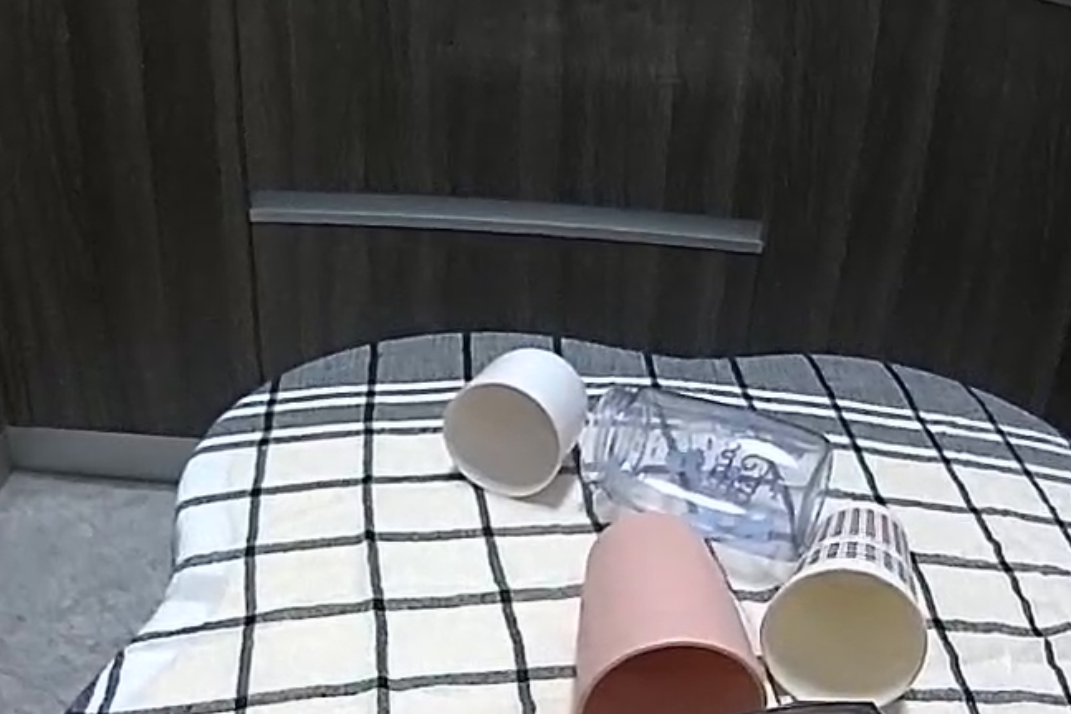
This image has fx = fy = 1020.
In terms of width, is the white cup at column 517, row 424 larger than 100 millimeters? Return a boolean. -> False
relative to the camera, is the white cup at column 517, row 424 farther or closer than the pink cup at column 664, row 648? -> farther
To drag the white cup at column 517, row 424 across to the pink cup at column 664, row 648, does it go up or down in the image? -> down
